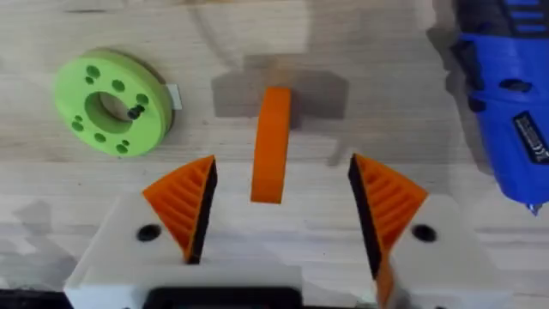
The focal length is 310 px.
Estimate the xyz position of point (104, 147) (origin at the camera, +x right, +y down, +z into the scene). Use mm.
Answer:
(-150, -2, 270)

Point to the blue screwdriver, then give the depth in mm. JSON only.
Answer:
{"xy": [506, 120], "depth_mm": 202}

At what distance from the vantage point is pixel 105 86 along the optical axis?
235mm

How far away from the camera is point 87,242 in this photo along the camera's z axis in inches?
15.21

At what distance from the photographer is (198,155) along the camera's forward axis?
0.291 metres

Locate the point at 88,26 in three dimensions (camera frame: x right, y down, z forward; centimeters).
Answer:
(-14.0, -9.2, 23.1)

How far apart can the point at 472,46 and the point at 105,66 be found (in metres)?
0.243

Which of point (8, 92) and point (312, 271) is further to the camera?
point (312, 271)

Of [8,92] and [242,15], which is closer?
[242,15]

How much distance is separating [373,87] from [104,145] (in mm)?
228

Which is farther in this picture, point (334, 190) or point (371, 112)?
point (334, 190)

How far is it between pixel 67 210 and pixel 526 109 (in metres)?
0.434

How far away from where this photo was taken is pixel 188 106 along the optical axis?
0.860 feet

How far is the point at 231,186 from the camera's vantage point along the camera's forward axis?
31.0cm

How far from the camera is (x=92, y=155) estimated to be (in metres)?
0.303

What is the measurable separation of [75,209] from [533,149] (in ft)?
1.406

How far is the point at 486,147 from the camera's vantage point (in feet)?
0.756

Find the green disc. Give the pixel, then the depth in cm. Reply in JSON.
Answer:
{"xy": [111, 112], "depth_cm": 27.0}

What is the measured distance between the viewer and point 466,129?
9.95 inches
